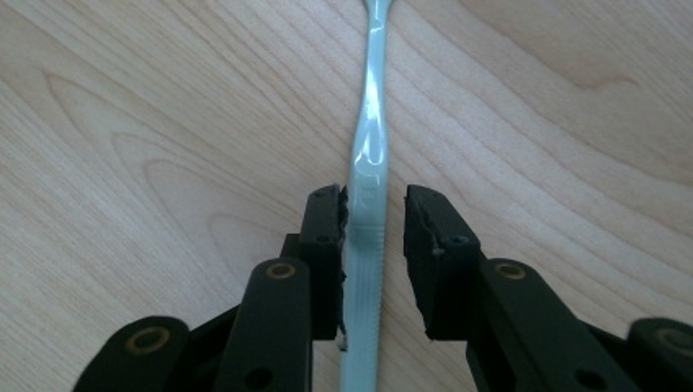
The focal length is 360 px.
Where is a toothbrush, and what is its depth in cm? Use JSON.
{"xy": [365, 249], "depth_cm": 10.0}
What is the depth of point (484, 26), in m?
0.12
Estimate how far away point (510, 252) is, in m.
0.12
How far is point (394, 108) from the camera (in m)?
0.12
